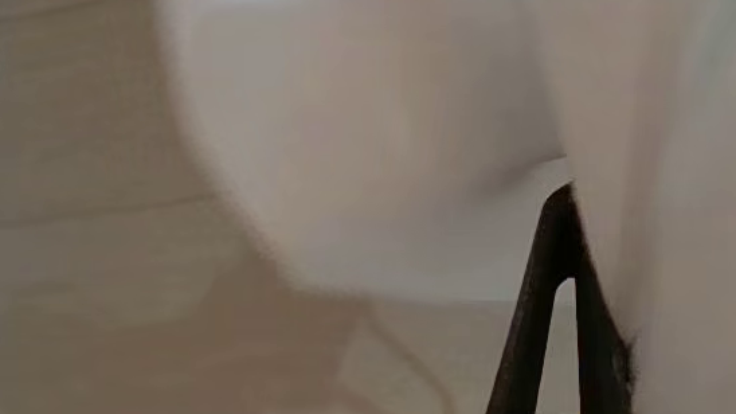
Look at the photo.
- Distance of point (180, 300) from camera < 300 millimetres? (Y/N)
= N.
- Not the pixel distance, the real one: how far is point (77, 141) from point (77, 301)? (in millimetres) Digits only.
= 135
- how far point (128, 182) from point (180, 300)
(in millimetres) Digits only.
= 113
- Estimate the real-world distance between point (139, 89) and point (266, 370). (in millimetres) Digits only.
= 266
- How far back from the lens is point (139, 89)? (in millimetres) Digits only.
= 776
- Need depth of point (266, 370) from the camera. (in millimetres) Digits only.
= 671
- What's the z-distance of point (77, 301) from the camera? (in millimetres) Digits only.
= 743
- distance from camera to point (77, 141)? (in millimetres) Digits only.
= 783
